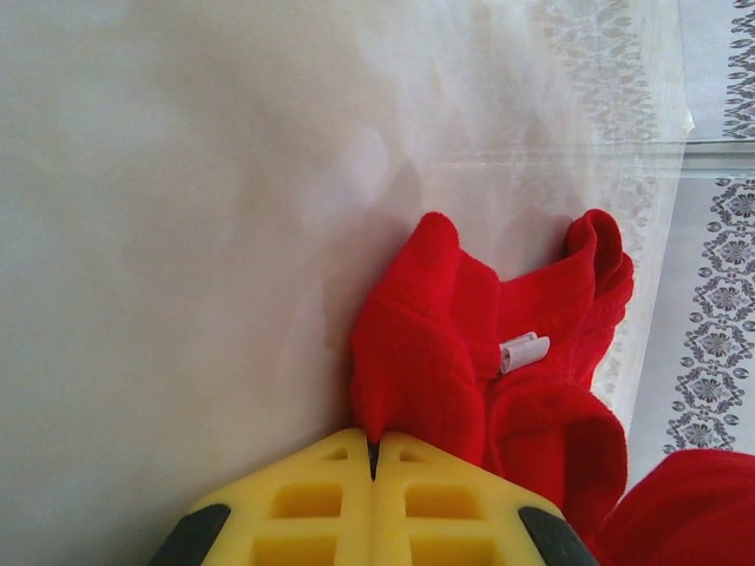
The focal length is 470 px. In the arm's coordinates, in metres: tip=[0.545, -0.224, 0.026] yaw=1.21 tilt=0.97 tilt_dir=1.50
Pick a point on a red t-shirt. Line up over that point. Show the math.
Red t-shirt: pixel (448, 342)
Where the gripper would land: (353, 447)
Offset right in the image ≈ 0.008 m
Offset up in the image ≈ 0.024 m
Image right, in the arm's axes = (cos(yaw), sin(yaw)) = (cos(1.21), sin(1.21)) = (0.353, 0.936)
Image up, in the arm's axes = (-sin(yaw), cos(yaw)) = (-0.936, 0.353)
Move = offset right × image right + offset up × image up = 0.008 × (0.353, 0.936) + 0.024 × (-0.936, 0.353) = (-0.020, 0.016) m
New position = tip + move = (0.545, -0.224) + (-0.020, 0.016) = (0.525, -0.208) m
Distance to move = √((-0.020)² + 0.016²) = 0.026 m
Lined up to begin with (within 0.02 m)? 0.026 ≥ 0.02, so no
